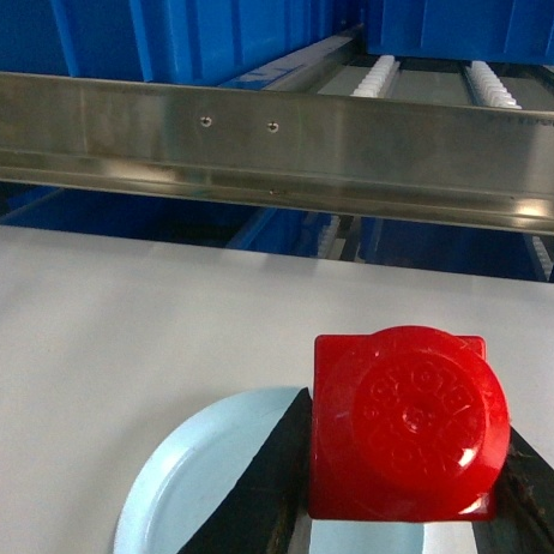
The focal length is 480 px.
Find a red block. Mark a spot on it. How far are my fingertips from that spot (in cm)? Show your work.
Where the fingertips would meet: at (387, 406), depth ≈ 10.1 cm
Red block: at (413, 420), depth ≈ 6.9 cm
Forward = object depth - fingertip depth = 6.9 - 10.1 = -3.2 cm
Right of the fingertips ≈ 0.1 cm
Down from the fingertips ≈ -0.5 cm
Total distance = √(forward² + right² + down²) = √((-3.2)² + 0.1² + (-0.5)²) = 3.2 cm
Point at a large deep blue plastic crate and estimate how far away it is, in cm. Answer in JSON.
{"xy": [493, 30], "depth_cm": 76.9}
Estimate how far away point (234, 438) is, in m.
0.345
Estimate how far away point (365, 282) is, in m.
0.485
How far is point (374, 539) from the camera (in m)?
0.294
